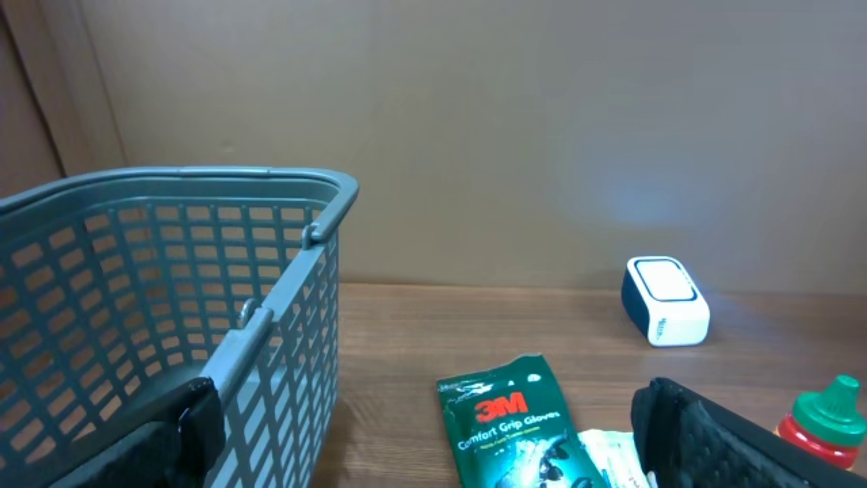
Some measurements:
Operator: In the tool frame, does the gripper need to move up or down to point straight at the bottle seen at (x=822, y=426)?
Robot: down
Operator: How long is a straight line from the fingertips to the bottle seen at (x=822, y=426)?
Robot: 0.374 m
